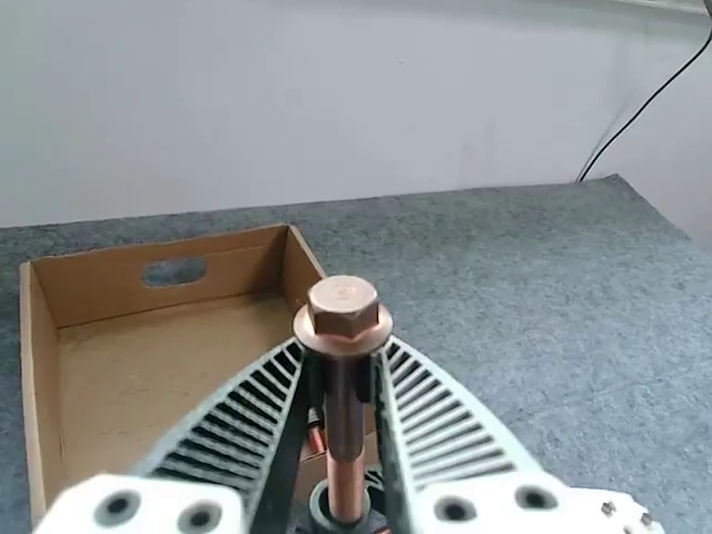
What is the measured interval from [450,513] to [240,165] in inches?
17.06

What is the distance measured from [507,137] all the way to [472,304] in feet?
0.741

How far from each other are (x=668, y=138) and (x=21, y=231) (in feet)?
2.429

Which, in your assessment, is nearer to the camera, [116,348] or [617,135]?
[116,348]

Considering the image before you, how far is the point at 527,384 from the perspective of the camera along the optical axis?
0.389 m

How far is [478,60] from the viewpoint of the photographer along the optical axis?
0.491m

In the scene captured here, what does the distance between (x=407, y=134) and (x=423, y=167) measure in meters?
0.049

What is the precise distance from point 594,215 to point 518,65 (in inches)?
8.31

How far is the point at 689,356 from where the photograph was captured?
0.444m

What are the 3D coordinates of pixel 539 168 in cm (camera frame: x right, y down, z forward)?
(23.4, -11.3, 61.7)

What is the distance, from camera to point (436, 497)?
74 millimetres

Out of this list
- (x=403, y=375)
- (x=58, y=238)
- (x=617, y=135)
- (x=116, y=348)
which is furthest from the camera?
(x=617, y=135)

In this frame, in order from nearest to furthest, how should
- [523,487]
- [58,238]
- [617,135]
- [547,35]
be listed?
[523,487]
[58,238]
[547,35]
[617,135]

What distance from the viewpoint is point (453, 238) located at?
51.5cm

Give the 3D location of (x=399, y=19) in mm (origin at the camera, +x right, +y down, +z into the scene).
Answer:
(46, -208, 436)

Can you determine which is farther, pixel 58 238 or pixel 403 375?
pixel 58 238

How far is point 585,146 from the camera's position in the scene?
2.038 feet

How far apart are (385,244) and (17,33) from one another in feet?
1.082

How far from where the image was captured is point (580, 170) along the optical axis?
0.647m

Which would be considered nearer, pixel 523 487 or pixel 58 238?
pixel 523 487

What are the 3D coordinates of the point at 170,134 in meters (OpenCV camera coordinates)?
(-0.150, -0.108, 0.432)

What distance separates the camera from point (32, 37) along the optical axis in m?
0.349

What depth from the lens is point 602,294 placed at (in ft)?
1.606
